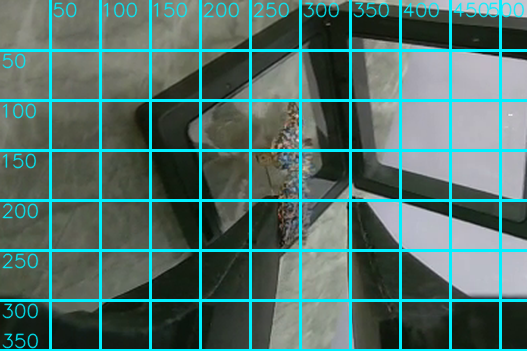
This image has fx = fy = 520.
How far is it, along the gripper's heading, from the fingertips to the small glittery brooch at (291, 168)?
16mm
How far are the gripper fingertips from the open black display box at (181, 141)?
43mm
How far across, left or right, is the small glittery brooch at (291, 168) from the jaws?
Left by 7mm
